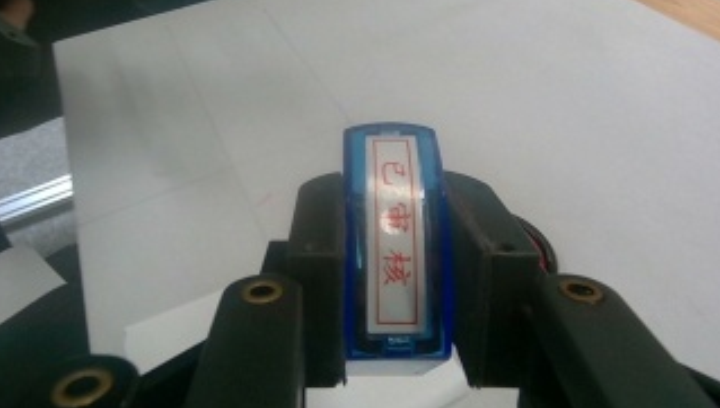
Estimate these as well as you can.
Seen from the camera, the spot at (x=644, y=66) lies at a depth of 384 millimetres.
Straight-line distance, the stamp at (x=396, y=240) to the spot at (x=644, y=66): 382 millimetres.
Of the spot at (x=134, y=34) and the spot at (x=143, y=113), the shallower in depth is the spot at (x=143, y=113).
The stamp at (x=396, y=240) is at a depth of 91 millimetres.
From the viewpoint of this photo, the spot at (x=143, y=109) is 386 millimetres away.
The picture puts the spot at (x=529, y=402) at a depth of 77 millimetres.
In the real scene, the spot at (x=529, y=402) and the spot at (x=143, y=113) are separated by 380 millimetres, point to point.
